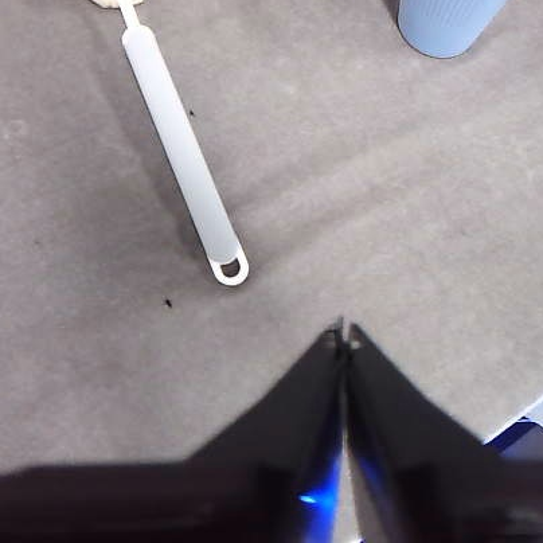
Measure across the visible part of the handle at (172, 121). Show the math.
Actual size ≈ 17.0 cm
Endpoints: (134, 26), (237, 284)
Size in pixels = √((237 - 134)² + (284 - 26)²) = 278 px
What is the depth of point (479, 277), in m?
0.365
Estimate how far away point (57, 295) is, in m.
0.323
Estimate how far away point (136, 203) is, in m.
0.351
